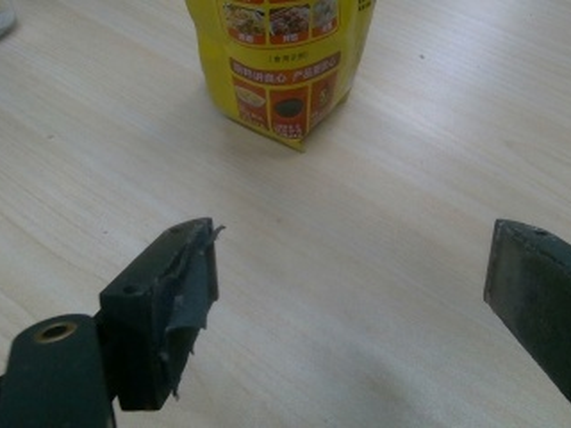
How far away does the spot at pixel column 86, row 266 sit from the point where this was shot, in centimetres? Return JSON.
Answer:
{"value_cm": 15}
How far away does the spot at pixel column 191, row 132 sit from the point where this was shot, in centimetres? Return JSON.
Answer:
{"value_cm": 20}
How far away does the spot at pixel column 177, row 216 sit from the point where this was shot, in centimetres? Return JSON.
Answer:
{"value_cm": 17}
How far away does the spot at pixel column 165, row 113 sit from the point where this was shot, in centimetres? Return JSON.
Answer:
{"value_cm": 20}
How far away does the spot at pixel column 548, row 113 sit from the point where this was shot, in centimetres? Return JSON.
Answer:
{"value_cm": 22}
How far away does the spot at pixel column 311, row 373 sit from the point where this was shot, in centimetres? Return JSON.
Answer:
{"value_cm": 13}
